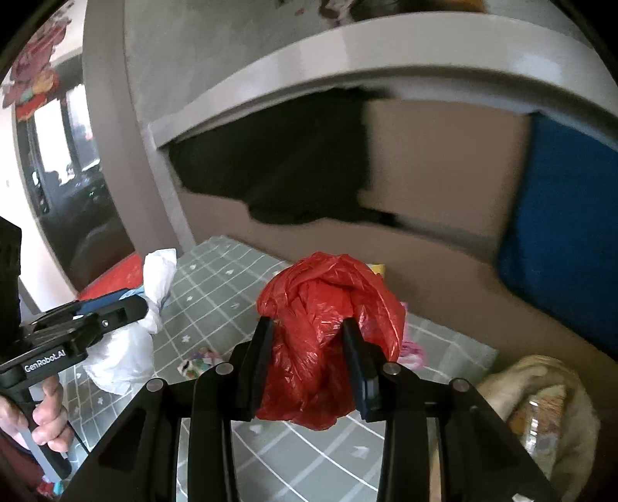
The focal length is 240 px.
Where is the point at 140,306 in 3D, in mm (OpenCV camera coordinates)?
(-119, 32, 137)

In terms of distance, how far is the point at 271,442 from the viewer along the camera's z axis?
19.1 cm

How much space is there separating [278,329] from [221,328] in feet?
0.868

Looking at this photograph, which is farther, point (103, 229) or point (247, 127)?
point (103, 229)

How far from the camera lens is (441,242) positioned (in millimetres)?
237

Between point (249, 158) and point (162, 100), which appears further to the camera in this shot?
point (162, 100)

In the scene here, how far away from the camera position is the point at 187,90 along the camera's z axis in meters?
0.638

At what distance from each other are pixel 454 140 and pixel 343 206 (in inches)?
6.00

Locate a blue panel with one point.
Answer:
[560, 231]

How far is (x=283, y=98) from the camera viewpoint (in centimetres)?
26.5

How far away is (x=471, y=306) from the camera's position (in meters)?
0.233

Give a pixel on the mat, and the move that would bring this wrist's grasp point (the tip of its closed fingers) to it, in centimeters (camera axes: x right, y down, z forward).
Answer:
[216,293], offset (-16.4, 2.0, 27.7)

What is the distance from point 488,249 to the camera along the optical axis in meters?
0.193

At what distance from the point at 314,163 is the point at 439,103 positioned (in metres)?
0.161

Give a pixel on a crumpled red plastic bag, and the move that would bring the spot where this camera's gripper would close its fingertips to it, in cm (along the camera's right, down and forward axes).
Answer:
(329, 308), offset (0.9, -1.5, -2.3)

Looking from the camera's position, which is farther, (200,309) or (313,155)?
(200,309)

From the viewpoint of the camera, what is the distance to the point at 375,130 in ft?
0.697

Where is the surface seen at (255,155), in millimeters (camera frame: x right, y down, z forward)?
(-79, -164, 337)

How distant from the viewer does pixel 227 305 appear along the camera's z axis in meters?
0.376

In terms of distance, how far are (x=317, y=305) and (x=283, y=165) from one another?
253mm
